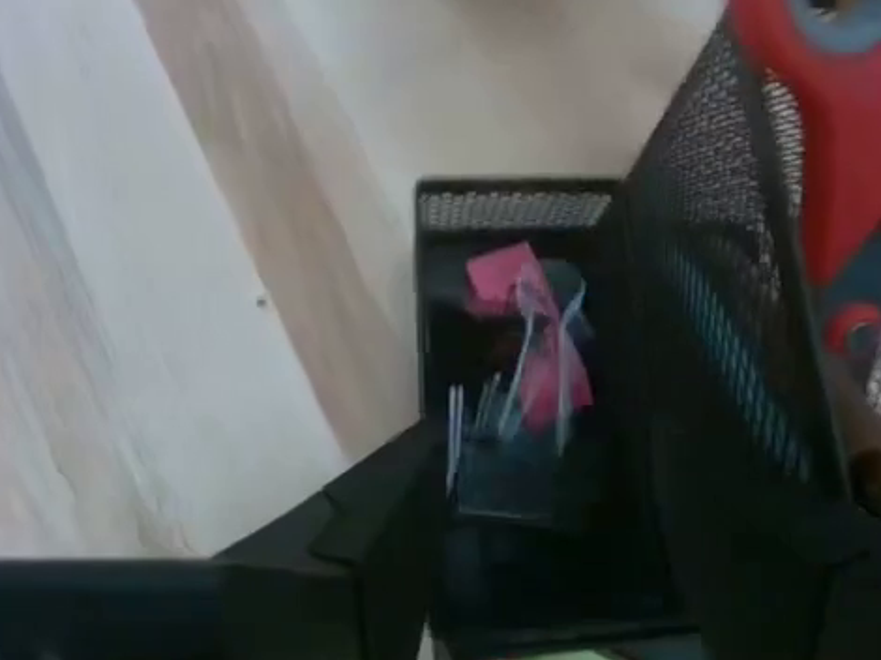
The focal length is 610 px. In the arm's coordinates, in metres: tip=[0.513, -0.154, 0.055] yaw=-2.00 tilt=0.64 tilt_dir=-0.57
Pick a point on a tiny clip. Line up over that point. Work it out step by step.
Tiny clip: at (501, 469)
Spot straight below the gripper: (511, 459)
Error right in the image ≈ -0.002 m
Error up in the image ≈ -0.003 m
Image right, in the arm's axes = (cos(yaw), sin(yaw)) = (cos(-2.00), sin(-2.00)) = (-0.416, -0.909)
Image up, in the arm's axes = (-sin(yaw), cos(yaw)) = (0.909, -0.416)
Move = error right · image right + error up · image up = -0.002 · (-0.416, -0.909) + (-0.003) · (0.909, -0.416) = (-0.002, 0.003) m
New position = tip + move = (0.513, -0.154) + (-0.002, 0.003) = (0.511, -0.151) m
Length of the move = √((-0.002)² + 0.003²) = 0.004 m
Lined up to begin with (within 0.02 m)? 0.004 < 0.02, so yes
